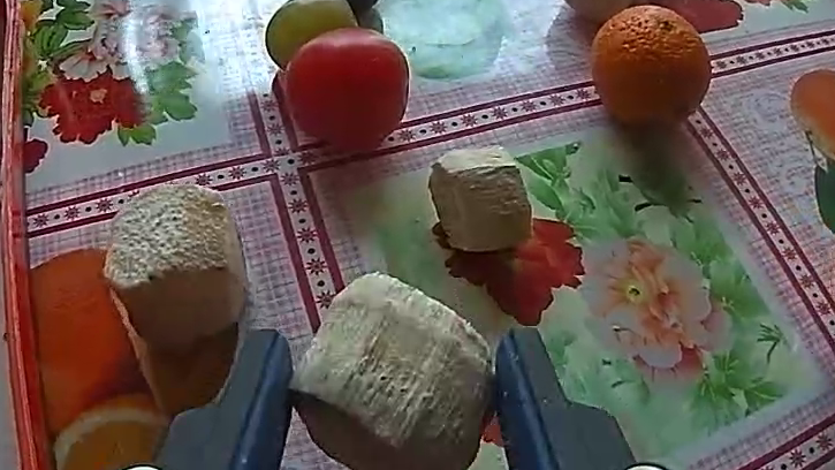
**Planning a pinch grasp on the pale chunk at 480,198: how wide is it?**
2.3 centimetres

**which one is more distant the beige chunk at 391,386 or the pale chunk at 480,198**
The pale chunk

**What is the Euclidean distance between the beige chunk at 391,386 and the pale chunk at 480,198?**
6.2 centimetres

